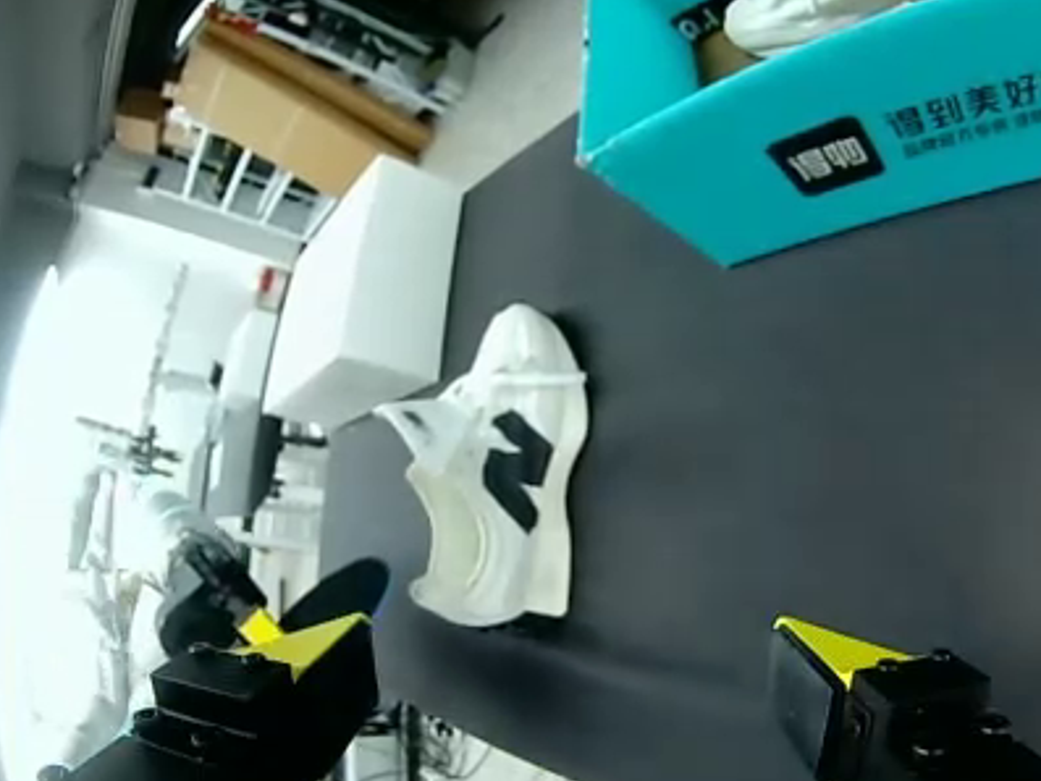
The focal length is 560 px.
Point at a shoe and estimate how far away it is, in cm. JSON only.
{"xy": [499, 441], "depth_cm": 44.4}
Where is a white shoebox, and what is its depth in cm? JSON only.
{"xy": [357, 344], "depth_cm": 60.6}
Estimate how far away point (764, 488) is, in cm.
34.7
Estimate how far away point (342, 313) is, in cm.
60.4
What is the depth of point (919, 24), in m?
0.160
